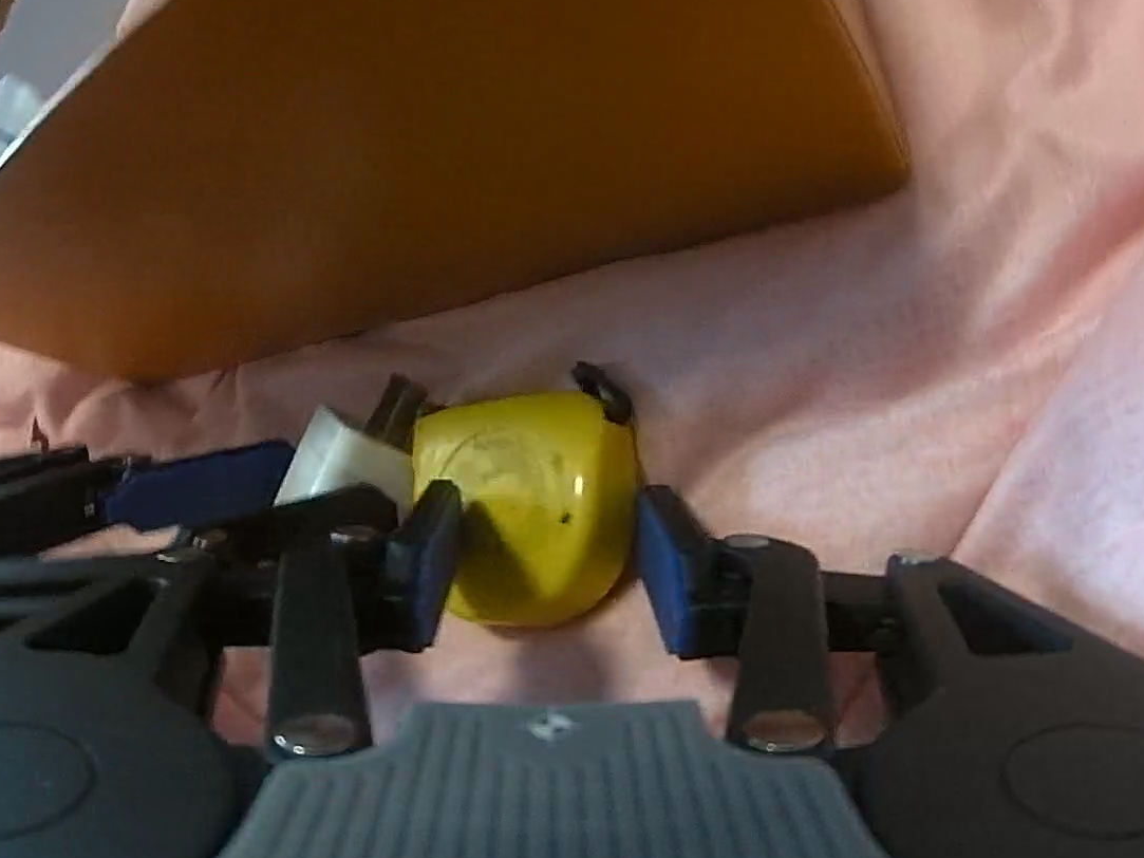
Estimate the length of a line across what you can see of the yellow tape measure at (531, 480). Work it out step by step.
Actual size ≈ 4.5 cm
Edge pixels: (509, 397), (569, 622)
Apparent size = sqrt((569 - 509)^2 + (622 - 397)^2) = 233 px
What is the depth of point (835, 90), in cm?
11.3
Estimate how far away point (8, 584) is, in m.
0.115
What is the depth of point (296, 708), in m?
0.060
